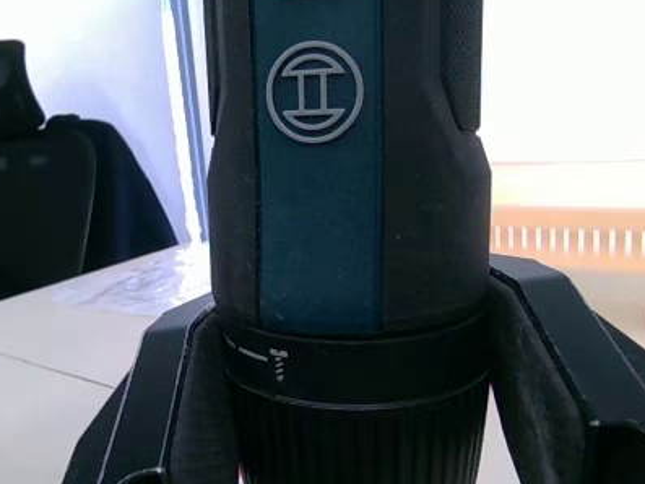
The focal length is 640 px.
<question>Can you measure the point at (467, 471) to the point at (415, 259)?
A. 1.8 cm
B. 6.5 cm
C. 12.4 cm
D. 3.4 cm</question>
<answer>D</answer>
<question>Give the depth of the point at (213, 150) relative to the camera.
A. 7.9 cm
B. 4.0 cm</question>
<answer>A</answer>
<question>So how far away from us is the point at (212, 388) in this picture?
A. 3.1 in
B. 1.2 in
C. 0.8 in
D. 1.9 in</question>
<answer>A</answer>
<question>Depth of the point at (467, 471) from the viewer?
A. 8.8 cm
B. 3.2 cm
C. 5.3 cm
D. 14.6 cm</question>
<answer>A</answer>
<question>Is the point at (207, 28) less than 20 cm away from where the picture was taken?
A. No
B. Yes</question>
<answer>B</answer>
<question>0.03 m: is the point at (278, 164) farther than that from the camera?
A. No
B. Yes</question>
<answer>B</answer>
